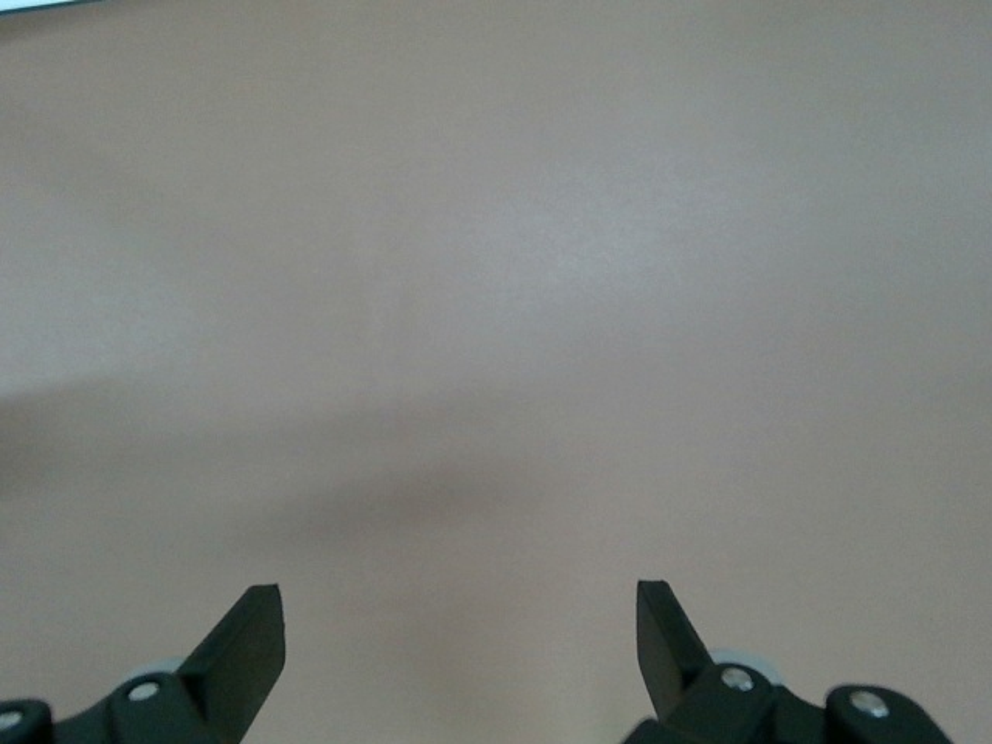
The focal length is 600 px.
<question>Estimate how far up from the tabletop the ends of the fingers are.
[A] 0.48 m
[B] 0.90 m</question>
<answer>[A] 0.48 m</answer>
